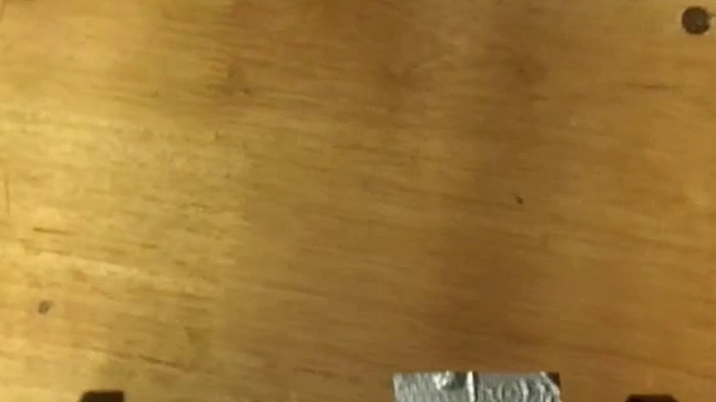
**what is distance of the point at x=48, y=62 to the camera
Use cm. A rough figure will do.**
29cm.

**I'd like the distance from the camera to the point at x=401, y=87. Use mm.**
306mm.

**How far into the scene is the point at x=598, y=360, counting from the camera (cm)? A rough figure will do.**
29cm.

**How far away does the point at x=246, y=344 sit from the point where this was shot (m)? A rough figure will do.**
0.27m.

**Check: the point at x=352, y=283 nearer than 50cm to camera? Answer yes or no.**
Yes.

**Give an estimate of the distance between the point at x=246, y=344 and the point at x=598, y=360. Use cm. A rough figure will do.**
10cm.

